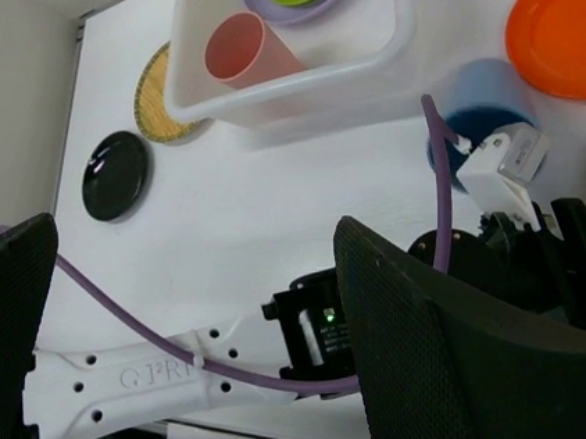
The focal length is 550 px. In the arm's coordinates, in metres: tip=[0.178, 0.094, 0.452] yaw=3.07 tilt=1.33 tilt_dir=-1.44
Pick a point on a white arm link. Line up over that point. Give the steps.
White arm link: pixel (134, 377)
Where the gripper would land: (546, 330)
Gap right in the image ≈ -0.191 m
Gap up in the image ≈ -0.038 m
Image right, in the arm's axes = (cos(yaw), sin(yaw)) = (cos(3.07), sin(3.07)) = (-0.997, 0.072)
Image up, in the arm's axes = (-sin(yaw), cos(yaw)) = (-0.072, -0.997)
Move = gap right · image right + gap up · image up = -0.191 · (-0.997, 0.072) + (-0.038) · (-0.072, -0.997) = (0.193, 0.024) m
Target = tip + move = (0.178, 0.094) + (0.193, 0.024) = (0.371, 0.118) m
Length of the move = √(0.193² + 0.024²) = 0.194 m
Already lined up (within 0.02 m)? 0.194 ≥ 0.02, so no
